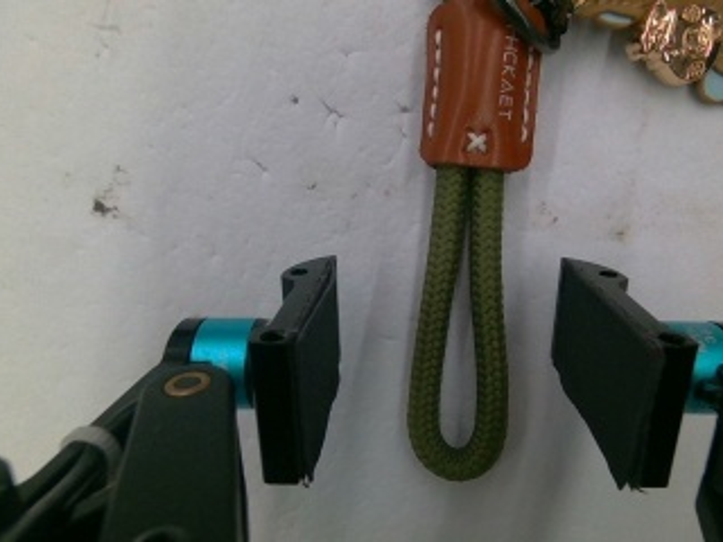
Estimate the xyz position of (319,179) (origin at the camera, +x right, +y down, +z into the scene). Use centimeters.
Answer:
(-0.9, -2.1, 11.3)

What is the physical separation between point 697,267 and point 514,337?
0.043 metres

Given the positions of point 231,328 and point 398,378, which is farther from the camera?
point 398,378

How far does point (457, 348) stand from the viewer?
11.1 cm

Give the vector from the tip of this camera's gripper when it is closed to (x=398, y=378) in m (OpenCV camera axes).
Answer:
(-0.010, 0.018, 0.001)

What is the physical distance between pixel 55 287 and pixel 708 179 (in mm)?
153

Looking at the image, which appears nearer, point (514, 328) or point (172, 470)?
point (172, 470)

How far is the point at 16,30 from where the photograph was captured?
121mm

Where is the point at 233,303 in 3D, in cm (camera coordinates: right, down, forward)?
(-2.9, 0.8, 11.7)

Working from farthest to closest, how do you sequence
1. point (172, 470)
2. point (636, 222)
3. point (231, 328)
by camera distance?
point (636, 222) → point (231, 328) → point (172, 470)

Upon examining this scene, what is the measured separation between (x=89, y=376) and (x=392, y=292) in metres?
0.075

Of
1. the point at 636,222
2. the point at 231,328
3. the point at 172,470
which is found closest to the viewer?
the point at 172,470

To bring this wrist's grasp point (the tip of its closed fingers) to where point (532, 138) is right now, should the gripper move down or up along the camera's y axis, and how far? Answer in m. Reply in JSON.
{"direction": "up", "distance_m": 0.034}

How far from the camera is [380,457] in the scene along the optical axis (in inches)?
4.47

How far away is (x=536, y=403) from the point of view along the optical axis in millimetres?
109

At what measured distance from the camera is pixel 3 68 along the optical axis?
12.2cm

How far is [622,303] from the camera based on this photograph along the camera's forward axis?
0.240ft

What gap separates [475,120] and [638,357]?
0.179ft

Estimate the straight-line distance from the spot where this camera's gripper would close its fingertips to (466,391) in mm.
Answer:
22

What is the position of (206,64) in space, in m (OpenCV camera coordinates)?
(-0.036, -0.048, 0.116)

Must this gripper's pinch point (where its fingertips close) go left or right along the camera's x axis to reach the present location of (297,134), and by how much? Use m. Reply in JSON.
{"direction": "left", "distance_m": 0.034}

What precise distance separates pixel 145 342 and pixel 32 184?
0.153 feet

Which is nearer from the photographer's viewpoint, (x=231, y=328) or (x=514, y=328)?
(x=231, y=328)

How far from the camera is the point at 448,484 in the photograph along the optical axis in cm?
11.2

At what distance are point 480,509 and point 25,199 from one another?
0.427 ft

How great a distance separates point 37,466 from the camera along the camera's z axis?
0.124 metres

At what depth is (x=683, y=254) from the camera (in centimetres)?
10.3
